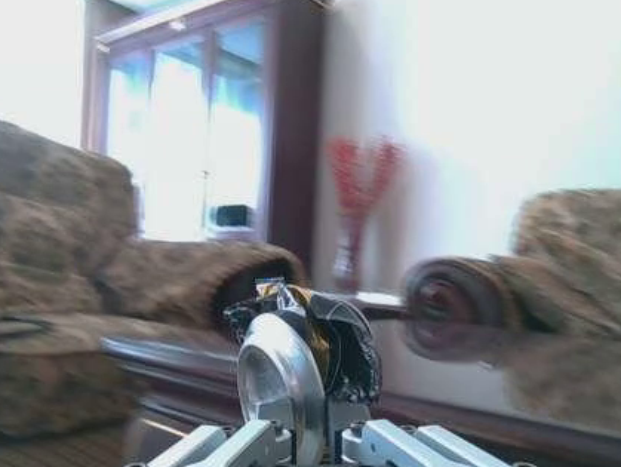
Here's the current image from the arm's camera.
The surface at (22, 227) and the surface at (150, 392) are ninety-seven centimetres apart.
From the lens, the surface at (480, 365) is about sixty-five centimetres away.
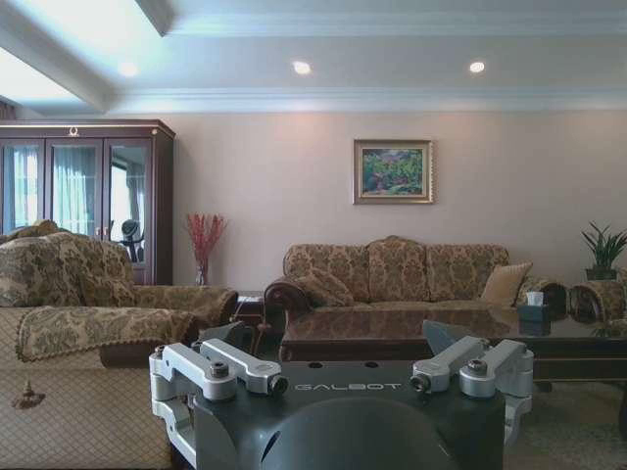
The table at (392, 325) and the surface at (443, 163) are two hundred thirty-two centimetres apart.
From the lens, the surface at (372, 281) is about three hundred forty-one centimetres away.
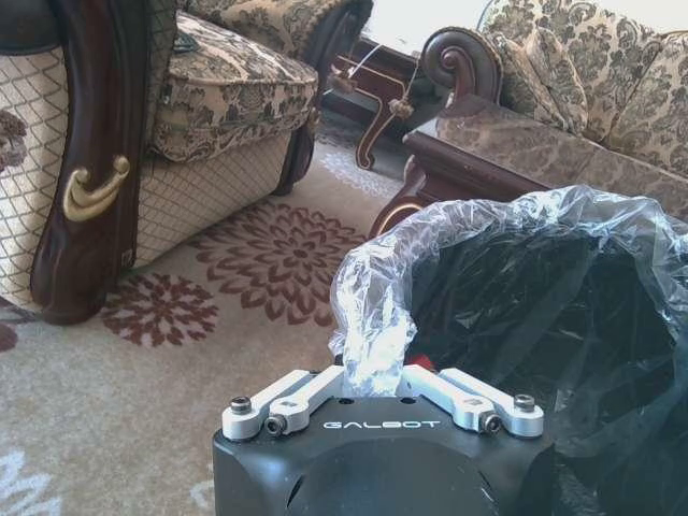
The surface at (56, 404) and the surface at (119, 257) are twenty-six centimetres apart.
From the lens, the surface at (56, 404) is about sixty-two centimetres away.
